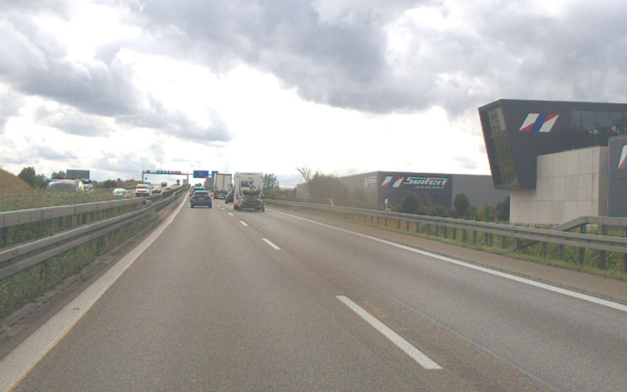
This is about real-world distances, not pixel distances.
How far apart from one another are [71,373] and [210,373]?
1.17 meters

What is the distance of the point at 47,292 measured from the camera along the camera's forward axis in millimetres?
14230

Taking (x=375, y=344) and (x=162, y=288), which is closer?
(x=375, y=344)

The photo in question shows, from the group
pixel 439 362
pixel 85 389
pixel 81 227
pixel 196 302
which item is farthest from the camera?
pixel 81 227

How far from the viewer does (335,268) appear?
64.9 ft

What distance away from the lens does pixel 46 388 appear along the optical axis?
289 inches

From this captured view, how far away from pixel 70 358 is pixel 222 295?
577 centimetres

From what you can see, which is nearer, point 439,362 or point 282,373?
point 282,373

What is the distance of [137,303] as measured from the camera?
1311 cm

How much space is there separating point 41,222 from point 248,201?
180 feet

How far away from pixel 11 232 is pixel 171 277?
13.4 feet

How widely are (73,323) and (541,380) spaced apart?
5347 mm

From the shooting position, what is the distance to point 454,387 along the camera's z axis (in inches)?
309

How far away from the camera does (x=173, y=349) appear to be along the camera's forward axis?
30.4 ft

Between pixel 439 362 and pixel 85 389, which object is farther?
pixel 439 362

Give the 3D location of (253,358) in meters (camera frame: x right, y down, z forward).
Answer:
(-0.56, 1.43, 8.97)

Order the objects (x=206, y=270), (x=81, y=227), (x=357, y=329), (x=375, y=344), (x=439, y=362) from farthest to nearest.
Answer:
1. (x=81, y=227)
2. (x=206, y=270)
3. (x=357, y=329)
4. (x=375, y=344)
5. (x=439, y=362)

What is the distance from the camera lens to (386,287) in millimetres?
16259

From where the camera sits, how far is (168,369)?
836cm

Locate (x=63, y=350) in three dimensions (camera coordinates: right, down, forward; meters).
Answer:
(-2.39, 1.41, 9.13)

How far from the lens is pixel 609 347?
10188 mm

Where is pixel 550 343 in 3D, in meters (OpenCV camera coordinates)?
(2.47, 1.47, 10.41)

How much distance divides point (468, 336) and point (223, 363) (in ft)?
10.9
